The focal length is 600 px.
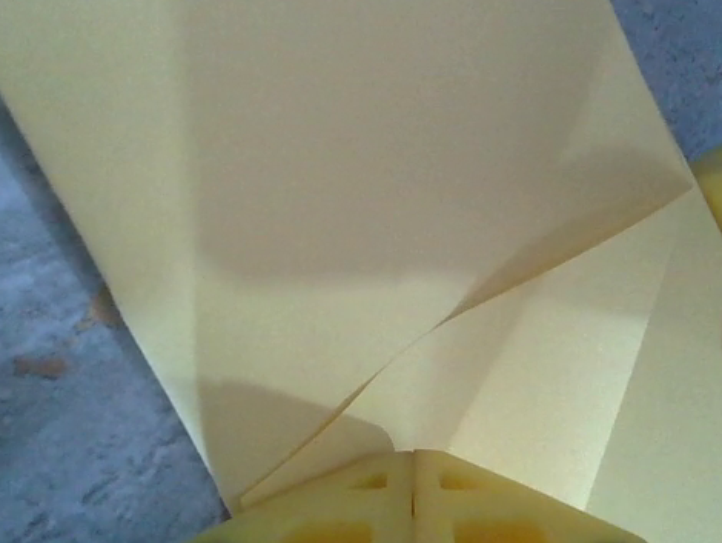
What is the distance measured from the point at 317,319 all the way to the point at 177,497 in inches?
1.07

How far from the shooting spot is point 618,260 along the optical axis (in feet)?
0.358

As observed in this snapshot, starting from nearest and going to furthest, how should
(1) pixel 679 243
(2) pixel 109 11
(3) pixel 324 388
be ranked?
(2) pixel 109 11, (3) pixel 324 388, (1) pixel 679 243

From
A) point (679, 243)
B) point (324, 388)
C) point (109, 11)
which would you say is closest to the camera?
point (109, 11)

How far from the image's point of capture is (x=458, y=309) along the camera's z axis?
94mm

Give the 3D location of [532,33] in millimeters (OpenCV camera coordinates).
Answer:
(29, -40, 99)

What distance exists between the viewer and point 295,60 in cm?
7.5

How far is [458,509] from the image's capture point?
0.072 metres

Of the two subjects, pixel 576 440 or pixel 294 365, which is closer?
pixel 294 365

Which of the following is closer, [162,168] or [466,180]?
[162,168]

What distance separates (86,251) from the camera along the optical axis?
6.4 cm

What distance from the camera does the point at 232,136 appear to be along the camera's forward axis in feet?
0.233

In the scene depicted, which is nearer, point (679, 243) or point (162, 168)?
point (162, 168)

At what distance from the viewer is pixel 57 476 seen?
0.213 feet

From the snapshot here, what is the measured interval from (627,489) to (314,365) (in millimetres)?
80

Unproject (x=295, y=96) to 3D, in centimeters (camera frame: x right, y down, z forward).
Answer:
(-0.8, -2.2, 7.5)

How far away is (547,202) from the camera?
10.4cm

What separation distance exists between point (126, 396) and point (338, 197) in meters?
0.035

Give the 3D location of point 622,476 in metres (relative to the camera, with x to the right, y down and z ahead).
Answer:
(0.053, 0.042, 0.120)

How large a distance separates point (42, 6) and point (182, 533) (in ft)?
0.195

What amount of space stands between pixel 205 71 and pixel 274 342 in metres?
0.033

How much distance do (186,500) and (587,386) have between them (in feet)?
0.241

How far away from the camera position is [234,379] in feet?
0.247
